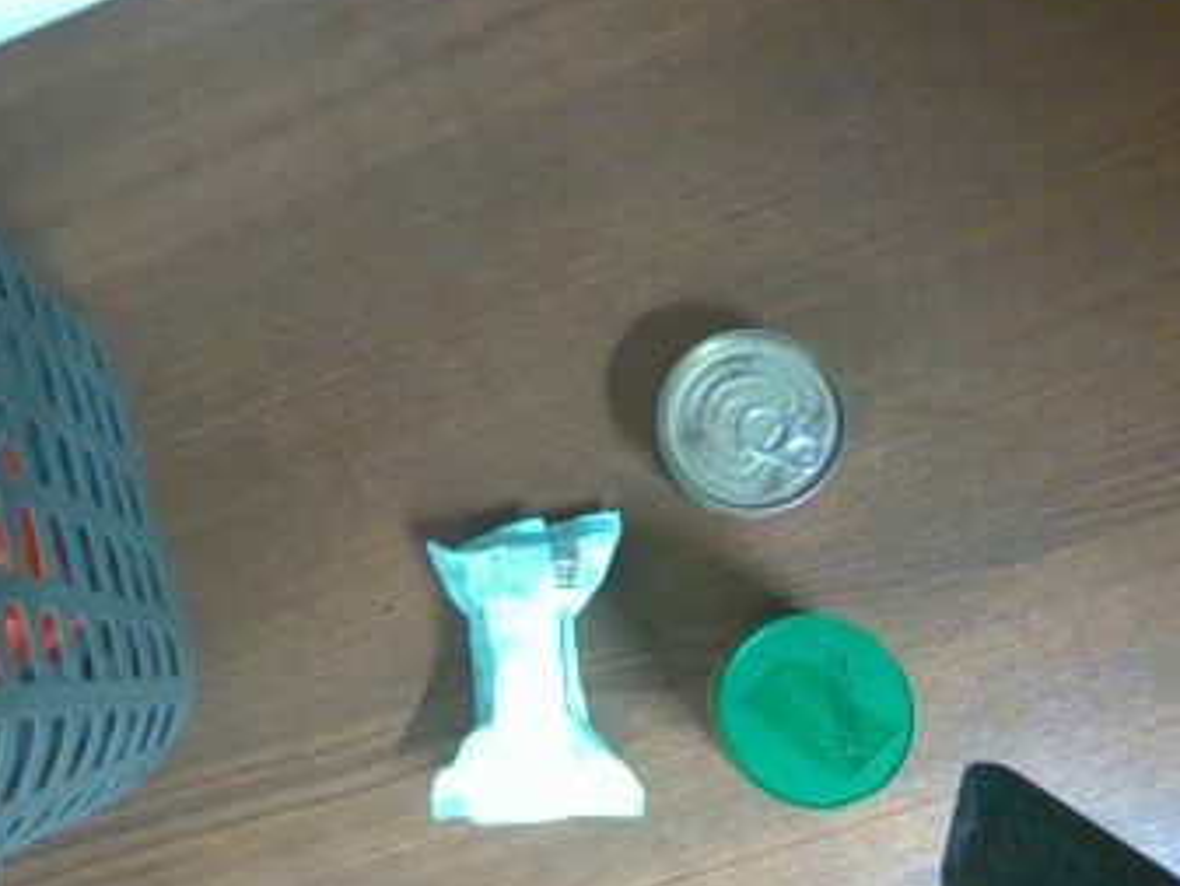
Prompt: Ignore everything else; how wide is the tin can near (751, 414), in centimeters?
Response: 7.3cm

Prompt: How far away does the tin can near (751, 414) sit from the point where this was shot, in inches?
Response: 18.2in

